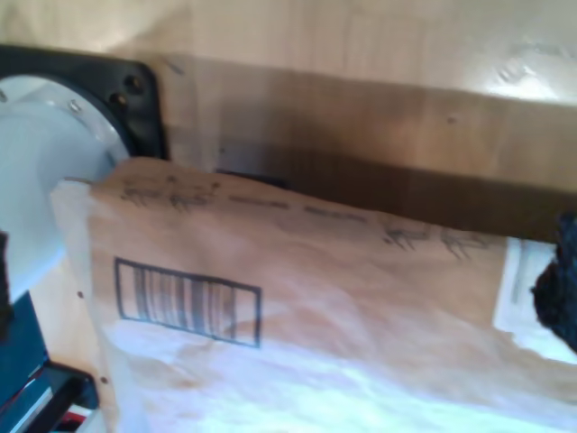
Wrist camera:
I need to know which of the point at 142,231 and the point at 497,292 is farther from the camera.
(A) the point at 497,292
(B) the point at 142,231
(B) the point at 142,231
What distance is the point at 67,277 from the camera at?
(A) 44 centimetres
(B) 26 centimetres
(A) 44 centimetres
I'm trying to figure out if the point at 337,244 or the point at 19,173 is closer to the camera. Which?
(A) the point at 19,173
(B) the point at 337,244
(B) the point at 337,244
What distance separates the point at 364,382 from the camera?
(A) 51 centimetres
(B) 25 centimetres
(B) 25 centimetres
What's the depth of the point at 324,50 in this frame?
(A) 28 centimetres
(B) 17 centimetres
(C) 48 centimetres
(A) 28 centimetres
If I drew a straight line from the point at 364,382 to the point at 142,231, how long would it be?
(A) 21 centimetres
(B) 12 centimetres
(B) 12 centimetres
